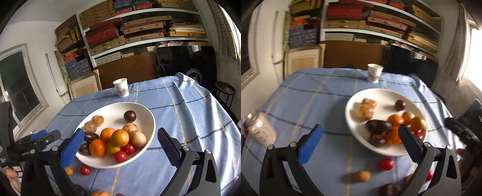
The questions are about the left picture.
Estimate the distance from the camera to the white bowl seen at [144, 117].
[1] 27.6 centimetres
[2] 39.2 centimetres
[3] 19.4 centimetres
Answer: [1] 27.6 centimetres
How far is the spot at [112, 76] from where the picture was taken?
[1] 405.5 centimetres
[2] 230.1 centimetres
[3] 130.6 centimetres
Answer: [3] 130.6 centimetres
What's the camera's distance to the red tomato seen at [84, 169]?
[1] 8.5 centimetres
[2] 16.4 centimetres
[3] 31.8 centimetres
[4] 61.6 centimetres
Answer: [2] 16.4 centimetres
